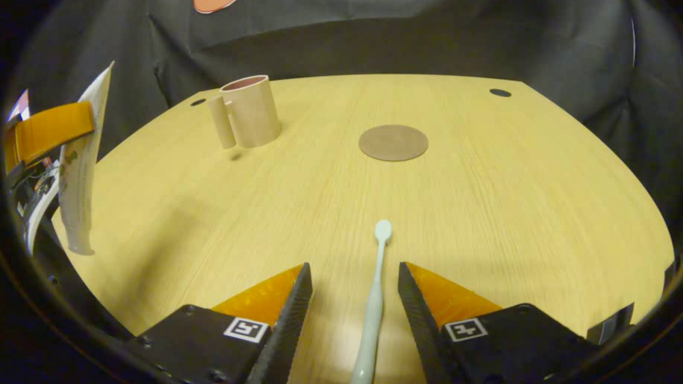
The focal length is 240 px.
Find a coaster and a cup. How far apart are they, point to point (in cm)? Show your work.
Coaster: at (394, 143), depth ≈ 33.3 cm
Cup: at (251, 110), depth ≈ 31.0 cm
Difference across the image ≈ 21.0 cm
Depth difference = 33.3 - 31.0 = 2.3 cm
Total distance = √(difference across the image² + depth difference²) = √(21.0² + 2.3²) = 21.1 cm
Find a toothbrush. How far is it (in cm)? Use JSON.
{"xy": [372, 310], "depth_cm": 13.4}
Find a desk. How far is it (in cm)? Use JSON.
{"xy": [514, 220], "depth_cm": 19.7}
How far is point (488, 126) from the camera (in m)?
0.361
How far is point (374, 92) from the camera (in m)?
0.526
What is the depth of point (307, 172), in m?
0.290
